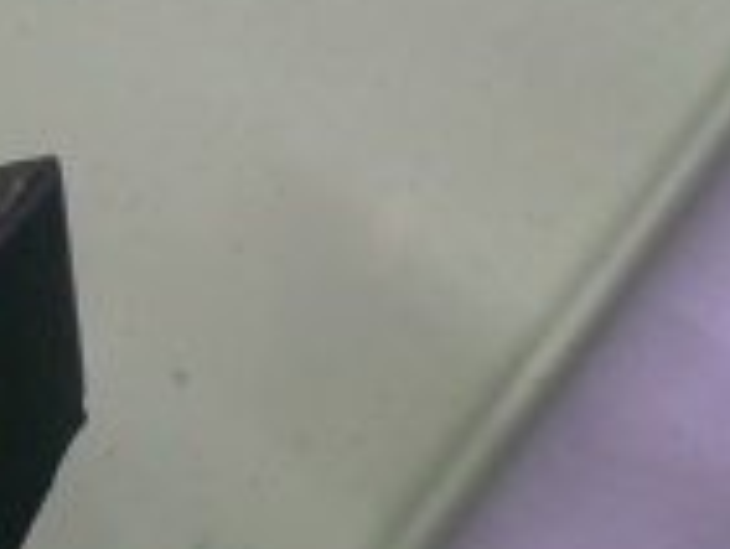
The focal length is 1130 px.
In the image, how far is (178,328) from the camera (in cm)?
13.6

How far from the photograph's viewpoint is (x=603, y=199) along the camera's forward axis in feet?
0.431

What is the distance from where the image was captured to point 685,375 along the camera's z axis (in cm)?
12.3

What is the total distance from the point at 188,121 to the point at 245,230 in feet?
0.065

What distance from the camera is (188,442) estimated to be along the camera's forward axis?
0.422 feet

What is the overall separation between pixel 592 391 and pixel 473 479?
0.83 inches

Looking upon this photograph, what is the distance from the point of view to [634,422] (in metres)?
0.122

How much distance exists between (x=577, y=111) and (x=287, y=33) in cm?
4.2

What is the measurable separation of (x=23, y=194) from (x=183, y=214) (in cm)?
5.4

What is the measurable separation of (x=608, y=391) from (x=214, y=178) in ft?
0.185

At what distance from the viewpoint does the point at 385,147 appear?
14.1cm

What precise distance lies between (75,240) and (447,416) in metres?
0.055

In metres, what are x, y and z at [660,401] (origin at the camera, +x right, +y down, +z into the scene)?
(0.032, 0.014, 0.122)

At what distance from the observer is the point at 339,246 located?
0.136 meters

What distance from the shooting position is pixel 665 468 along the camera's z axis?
0.390ft

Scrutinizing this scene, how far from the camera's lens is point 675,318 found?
0.414ft

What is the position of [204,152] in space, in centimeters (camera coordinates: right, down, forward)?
(-2.1, -1.6, 14.7)

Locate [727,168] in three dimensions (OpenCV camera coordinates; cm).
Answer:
(4.3, -1.3, 13.3)
